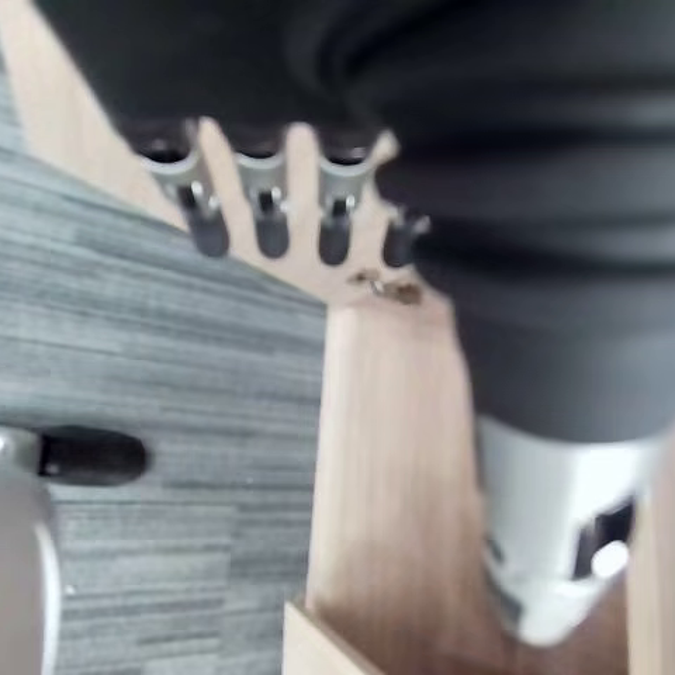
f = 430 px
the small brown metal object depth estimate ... 22 inches
